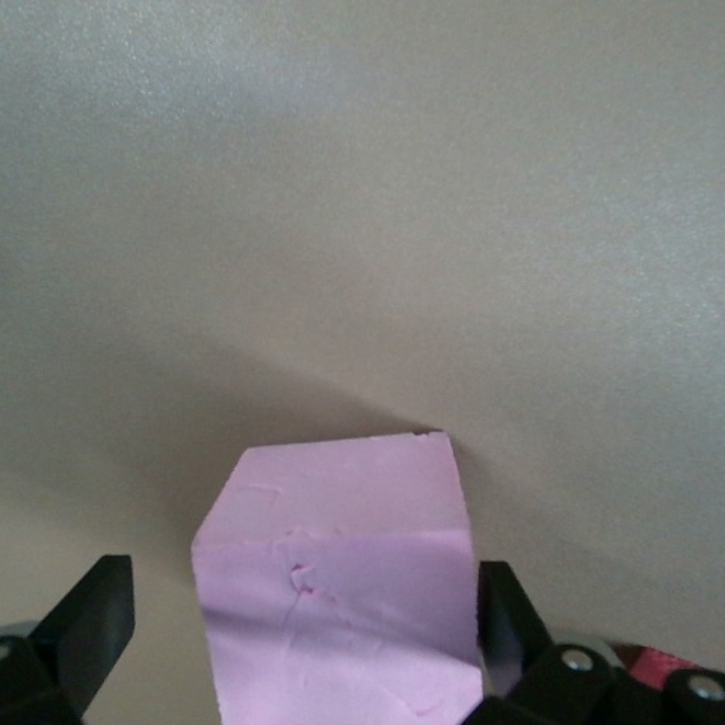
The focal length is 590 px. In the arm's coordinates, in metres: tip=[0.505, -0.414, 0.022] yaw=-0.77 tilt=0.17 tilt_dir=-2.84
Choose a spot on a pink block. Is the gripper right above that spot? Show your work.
Pink block: pixel (336, 582)
Where the gripper would land: (306, 590)
Offset right in the picture ≈ 0.012 m
Offset up in the picture ≈ 0.024 m
Picture right, in the arm's axes = (cos(yaw), sin(yaw)) = (cos(-0.77), sin(-0.77)) = (0.718, -0.696)
Picture up, in the arm's axes = (-sin(yaw), cos(yaw)) = (0.696, 0.718)
Move = offset right * picture right + offset up * picture up = 0.012 * (0.718, -0.696) + 0.024 * (0.696, 0.718) = (0.025, 0.009) m
Goal = tip + move = (0.505, -0.414) + (0.025, 0.009) = (0.530, -0.405) m
Length of the move = sqrt(0.025^2 + 0.009^2) = 0.027 m
Lined up (within 0.02 m)? 0.027 >= 0.02, so no
